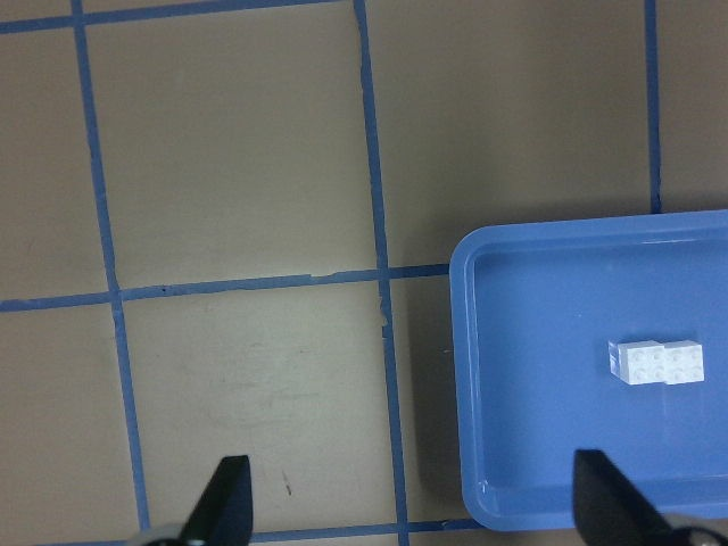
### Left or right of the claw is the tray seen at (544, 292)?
Right

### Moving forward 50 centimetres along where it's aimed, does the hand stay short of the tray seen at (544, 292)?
No

